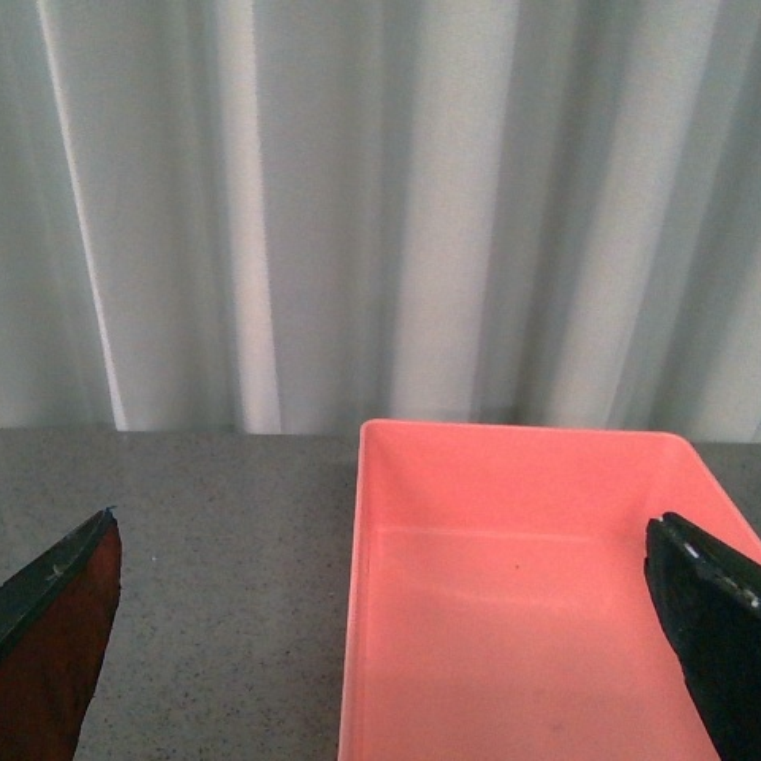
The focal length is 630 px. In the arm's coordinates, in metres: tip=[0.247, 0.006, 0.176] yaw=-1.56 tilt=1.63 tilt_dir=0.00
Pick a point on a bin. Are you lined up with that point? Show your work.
Bin: at (525, 603)
Going straight down, the gripper lands: below the picture
Error right in the picture: about 0.137 m
Error up in the picture: about 0.266 m
Picture right, in the arm's axes = (cos(yaw), sin(yaw)) = (cos(-1.56), sin(-1.56)) = (0.011, -1.000)
Picture up, in the arm's axes = (-sin(yaw), cos(yaw)) = (1.000, 0.011)
Move = error right * picture right + error up * picture up = 0.137 * (0.011, -1.000) + 0.266 * (1.000, 0.011) = (0.268, -0.134) m
New position = tip + move = (0.247, 0.006) + (0.268, -0.134) = (0.515, -0.128) m
Distance to move = sqrt(0.268^2 + (-0.134)^2) = 0.300 m
Lined up (within 0.02 m)? 0.300 >= 0.02, so no
